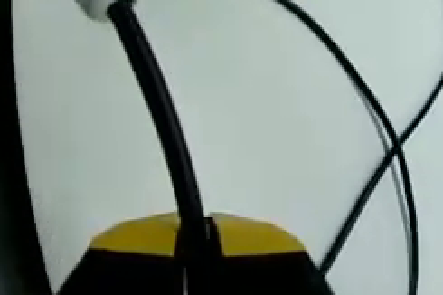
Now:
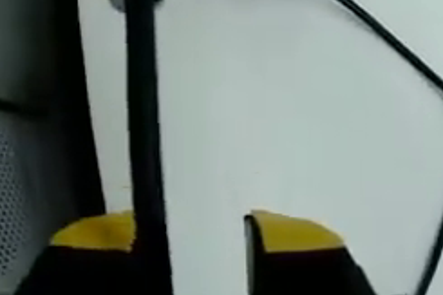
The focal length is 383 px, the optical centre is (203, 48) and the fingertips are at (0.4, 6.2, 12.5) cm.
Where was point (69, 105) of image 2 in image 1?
out of view
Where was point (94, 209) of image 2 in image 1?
[24, 217]
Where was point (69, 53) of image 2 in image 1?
[0, 66]
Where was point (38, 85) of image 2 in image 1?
out of view
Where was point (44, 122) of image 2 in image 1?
out of view
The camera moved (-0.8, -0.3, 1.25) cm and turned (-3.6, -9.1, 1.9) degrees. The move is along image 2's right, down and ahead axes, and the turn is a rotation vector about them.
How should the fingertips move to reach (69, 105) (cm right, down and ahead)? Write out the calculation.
In image 1: out of view, so can't triangulate
Estimated depth ≈ 19.6 cm
Right of the camera ≈ -7.2 cm
Down from the camera ≈ 3.1 cm
Offset = (right, down, depth) - fingertips = (-7.2, 3.1, 19.6) - (0.4, 6.2, 12.5) = (-7.6, -3.1, 7.1) cm
Between the fingers? no
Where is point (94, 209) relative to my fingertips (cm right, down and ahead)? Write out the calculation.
In image 1: (24, 217)
Lens distortion: too large to triangulate
Estimated depth ≈ 17.7 cm
Right of the camera ≈ -5.5 cm
Down from the camera ≈ 8.2 cm
Offset = (right, down, depth) - fingertips = (-5.5, 8.2, 17.7) - (0.4, 6.2, 12.5) = (-5.9, 2.0, 5.2) cm
Between the fingers? no
